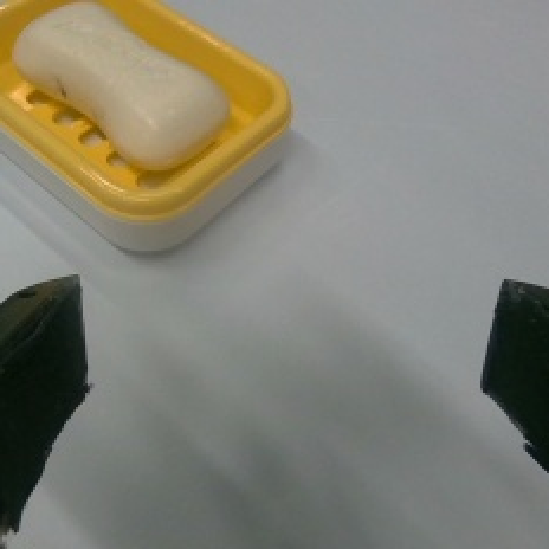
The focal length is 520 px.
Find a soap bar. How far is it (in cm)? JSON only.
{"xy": [152, 100], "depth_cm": 18.8}
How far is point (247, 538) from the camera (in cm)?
15.4
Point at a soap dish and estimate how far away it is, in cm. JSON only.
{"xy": [140, 207], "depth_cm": 17.2}
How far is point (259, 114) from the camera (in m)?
0.217
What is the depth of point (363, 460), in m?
0.170
